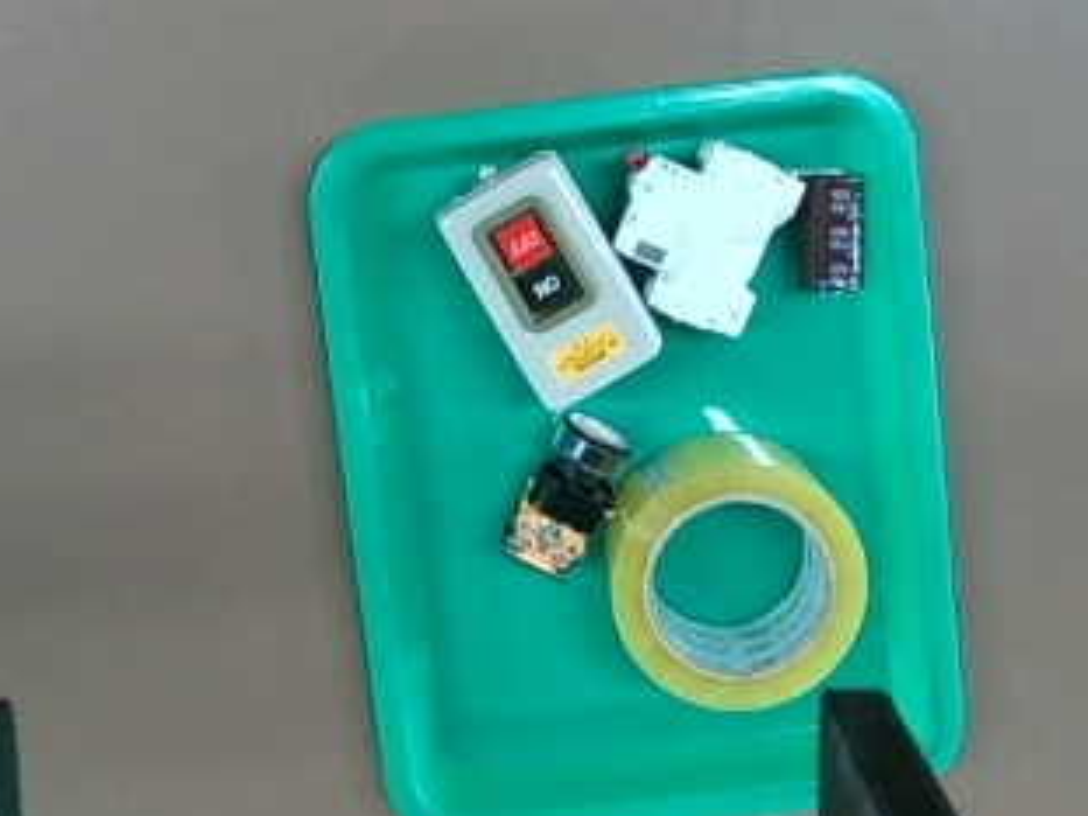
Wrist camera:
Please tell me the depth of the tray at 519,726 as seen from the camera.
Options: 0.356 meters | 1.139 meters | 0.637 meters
0.637 meters
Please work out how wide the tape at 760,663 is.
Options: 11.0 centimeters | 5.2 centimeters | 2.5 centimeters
11.0 centimeters
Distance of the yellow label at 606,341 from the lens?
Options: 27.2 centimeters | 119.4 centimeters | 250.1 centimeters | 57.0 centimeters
57.0 centimeters
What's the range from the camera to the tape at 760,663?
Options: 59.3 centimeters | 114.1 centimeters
59.3 centimeters
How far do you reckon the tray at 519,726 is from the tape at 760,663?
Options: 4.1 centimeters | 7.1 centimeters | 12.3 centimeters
12.3 centimeters
